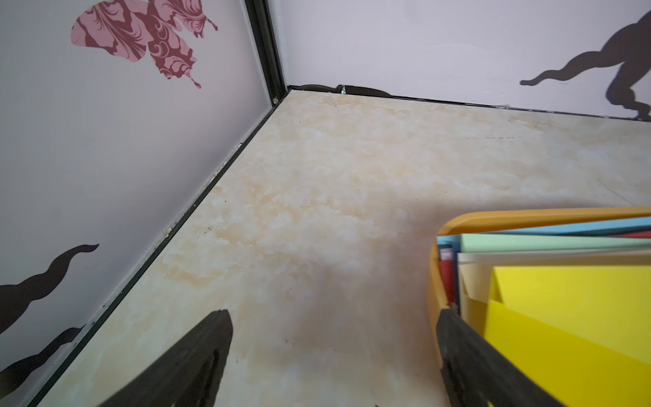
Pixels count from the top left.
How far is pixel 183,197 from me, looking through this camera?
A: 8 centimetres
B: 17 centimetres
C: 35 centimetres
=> C
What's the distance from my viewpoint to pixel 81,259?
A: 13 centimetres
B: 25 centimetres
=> B
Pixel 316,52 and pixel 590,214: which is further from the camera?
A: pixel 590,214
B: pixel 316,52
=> B
